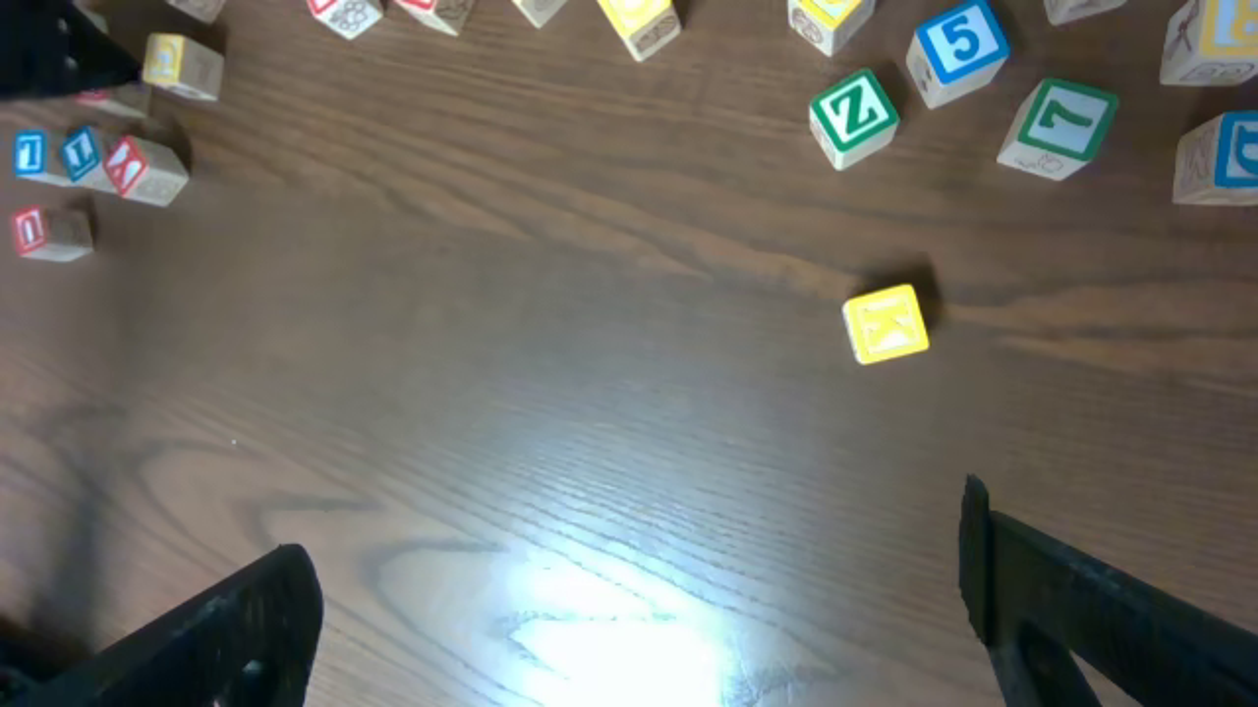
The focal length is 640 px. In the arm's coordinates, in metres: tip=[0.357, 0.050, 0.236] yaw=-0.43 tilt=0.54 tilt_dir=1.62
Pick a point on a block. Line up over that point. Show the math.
Block: at (1054, 138)
Going straight down, the gripper lands at: (752, 438)
Gap right in the image ≈ 0.128 m
Gap up in the image ≈ 0.133 m
Image right, in the arm's axes = (cos(yaw), sin(yaw)) = (cos(-0.43), sin(-0.43)) = (0.909, -0.417)
Image up, in the arm's axes = (-sin(yaw), cos(yaw)) = (0.417, 0.909)
Move = gap right · image right + gap up · image up = 0.128 · (0.909, -0.417) + 0.133 · (0.417, 0.909) = (0.172, 0.068) m
Target = tip + move = (0.357, 0.050) + (0.172, 0.068) = (0.529, 0.118) m
Length of the move = √(0.172² + 0.068²) = 0.185 m
Lined up already (within 0.02 m)? 0.185 ≥ 0.02, so no
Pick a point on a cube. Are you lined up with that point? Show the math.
Cube: at (854, 118)
Going straight down, the gripper lands at: (752, 438)
Gap right in the image ≈ 0.049 m
Gap up in the image ≈ 0.149 m
Image right, in the arm's axes = (cos(yaw), sin(yaw)) = (cos(-0.43), sin(-0.43)) = (0.909, -0.417)
Image up, in the arm's axes = (-sin(yaw), cos(yaw)) = (0.417, 0.909)
Move = gap right · image right + gap up · image up = 0.049 · (0.909, -0.417) + 0.149 · (0.417, 0.909) = (0.107, 0.115) m
Target = tip + move = (0.357, 0.050) + (0.107, 0.115) = (0.464, 0.165) m
Length of the move = √(0.107² + 0.115²) = 0.157 m
Lined up (within 0.02 m)? 0.157 ≥ 0.02, so no
